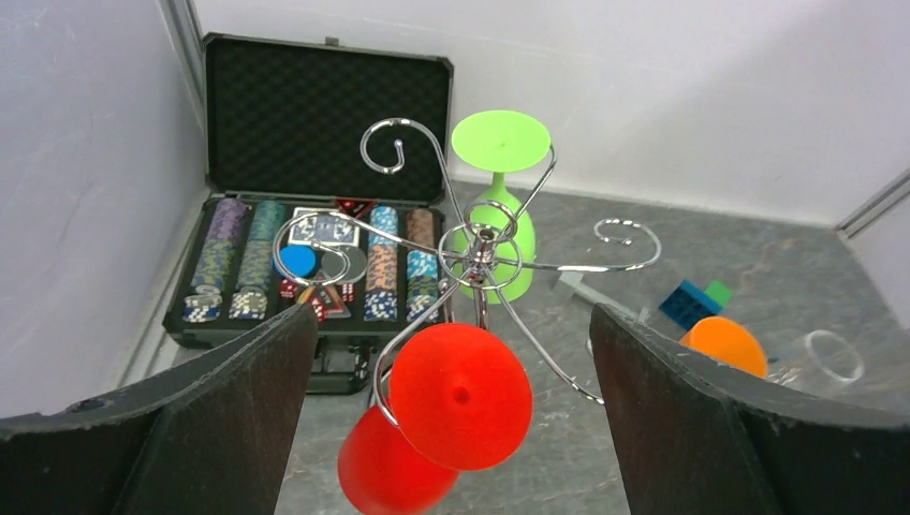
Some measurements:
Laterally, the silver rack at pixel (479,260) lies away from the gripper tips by 1.4 cm right.
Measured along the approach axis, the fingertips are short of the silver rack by 11.1 cm.
